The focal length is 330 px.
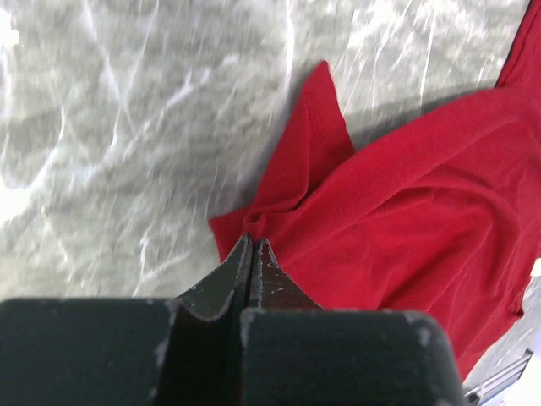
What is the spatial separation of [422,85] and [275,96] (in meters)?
0.116

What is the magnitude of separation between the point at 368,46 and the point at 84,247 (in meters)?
0.189

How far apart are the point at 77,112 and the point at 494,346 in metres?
0.664

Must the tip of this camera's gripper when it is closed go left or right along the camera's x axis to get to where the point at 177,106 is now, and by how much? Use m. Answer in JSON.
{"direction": "left", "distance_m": 0.037}

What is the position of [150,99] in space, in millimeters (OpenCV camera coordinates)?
(-53, -48, 148)

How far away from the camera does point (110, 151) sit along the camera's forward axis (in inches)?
5.84

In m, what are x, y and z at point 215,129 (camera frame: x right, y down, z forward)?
(-0.027, -0.038, 0.168)

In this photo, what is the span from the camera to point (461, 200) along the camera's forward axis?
11.70 inches

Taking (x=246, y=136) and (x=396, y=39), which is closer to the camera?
(x=246, y=136)

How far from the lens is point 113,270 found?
0.562ft

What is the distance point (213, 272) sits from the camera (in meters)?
0.100

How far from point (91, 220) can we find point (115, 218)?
0.034 feet

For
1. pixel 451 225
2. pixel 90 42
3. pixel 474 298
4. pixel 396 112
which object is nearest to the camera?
pixel 90 42

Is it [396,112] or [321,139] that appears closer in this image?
[321,139]

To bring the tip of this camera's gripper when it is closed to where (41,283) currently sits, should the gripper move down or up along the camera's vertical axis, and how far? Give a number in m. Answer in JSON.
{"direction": "down", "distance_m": 0.020}

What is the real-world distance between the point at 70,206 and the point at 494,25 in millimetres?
298

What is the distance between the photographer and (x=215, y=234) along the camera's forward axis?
0.185 metres

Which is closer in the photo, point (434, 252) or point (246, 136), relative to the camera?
point (246, 136)

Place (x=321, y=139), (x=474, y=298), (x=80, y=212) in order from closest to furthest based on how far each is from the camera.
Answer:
(x=80, y=212) < (x=321, y=139) < (x=474, y=298)

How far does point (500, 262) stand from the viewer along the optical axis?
37.8 cm

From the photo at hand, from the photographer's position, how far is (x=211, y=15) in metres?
0.146

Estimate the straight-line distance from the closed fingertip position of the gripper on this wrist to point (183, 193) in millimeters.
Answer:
51

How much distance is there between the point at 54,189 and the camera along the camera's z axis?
14.4 centimetres

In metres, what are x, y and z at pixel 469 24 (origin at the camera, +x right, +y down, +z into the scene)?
(0.138, -0.124, 0.225)

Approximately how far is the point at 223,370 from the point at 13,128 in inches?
5.12

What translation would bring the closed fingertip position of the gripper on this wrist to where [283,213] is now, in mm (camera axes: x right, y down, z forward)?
(13, -13, 25)

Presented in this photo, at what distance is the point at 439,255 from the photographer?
31.2cm
